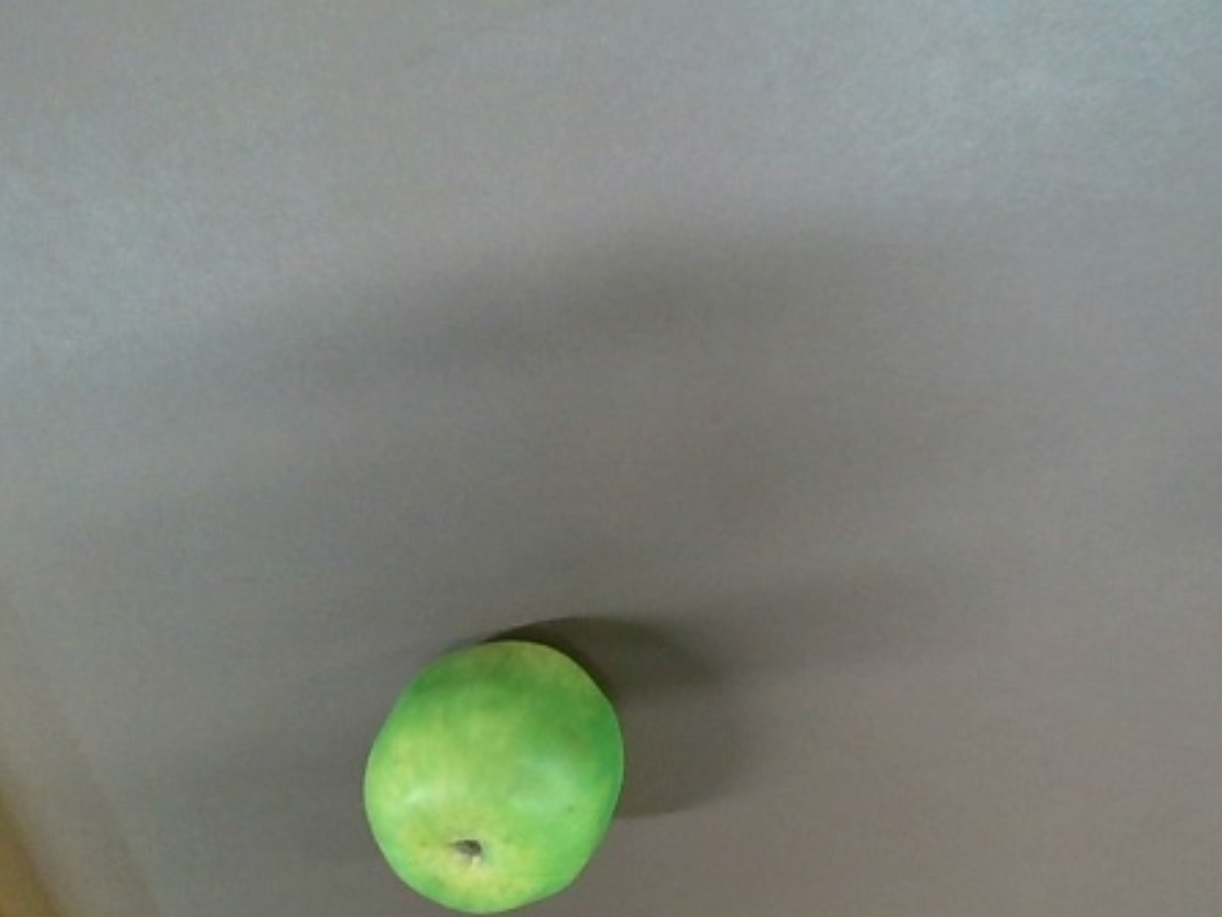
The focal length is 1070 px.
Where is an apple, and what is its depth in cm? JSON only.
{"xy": [495, 767], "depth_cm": 30.5}
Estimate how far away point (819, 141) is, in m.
0.297
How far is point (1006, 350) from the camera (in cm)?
31.5
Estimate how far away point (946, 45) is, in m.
0.286
